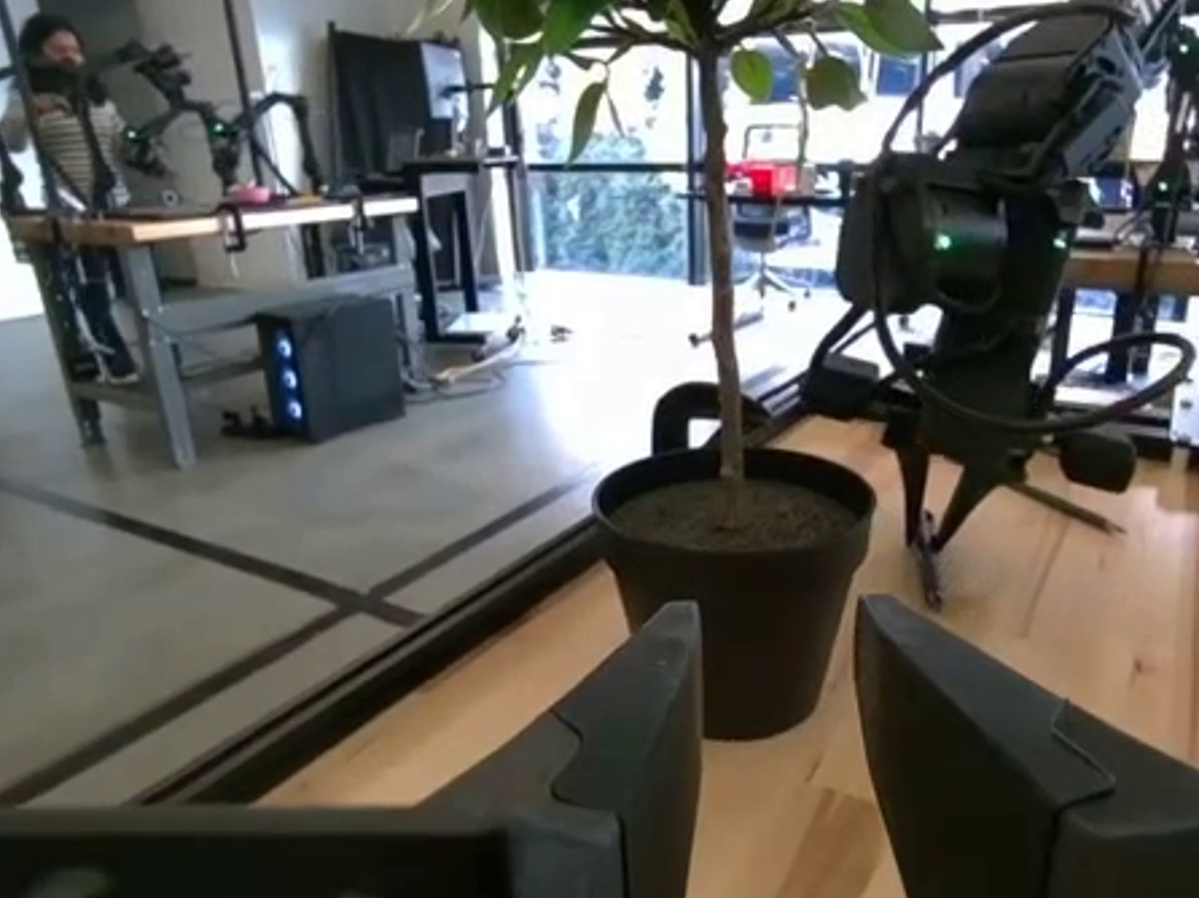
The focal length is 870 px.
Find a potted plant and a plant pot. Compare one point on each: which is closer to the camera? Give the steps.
Potted plant: at (735, 525), depth ≈ 38.1 cm
Plant pot: at (767, 595), depth ≈ 33.4 cm
Depths: 33.4 < 38.1
Closer: plant pot
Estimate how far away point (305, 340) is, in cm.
329.5
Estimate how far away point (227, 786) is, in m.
0.34
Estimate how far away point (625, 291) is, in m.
5.18
